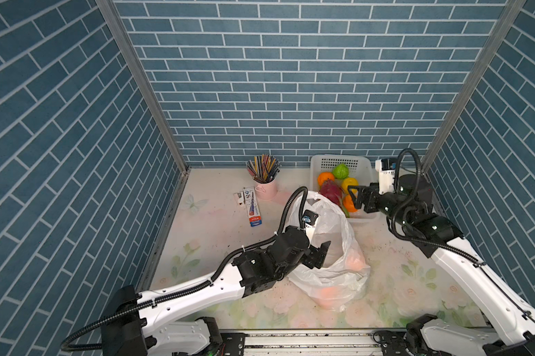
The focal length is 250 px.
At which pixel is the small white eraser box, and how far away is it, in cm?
(239, 199), 108.4 cm
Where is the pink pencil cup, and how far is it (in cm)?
(267, 191), 105.0 cm
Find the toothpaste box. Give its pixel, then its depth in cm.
(252, 204), 107.9 cm
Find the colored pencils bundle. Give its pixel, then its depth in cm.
(263, 168), 105.5 cm
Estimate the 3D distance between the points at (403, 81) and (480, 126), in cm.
32.0
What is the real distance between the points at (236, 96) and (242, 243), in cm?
57.2
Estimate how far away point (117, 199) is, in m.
0.80
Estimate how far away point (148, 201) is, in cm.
98.3
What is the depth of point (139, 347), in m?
0.41
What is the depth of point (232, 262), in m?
0.52
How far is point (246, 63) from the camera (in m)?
0.89
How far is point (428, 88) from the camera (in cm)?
96.2
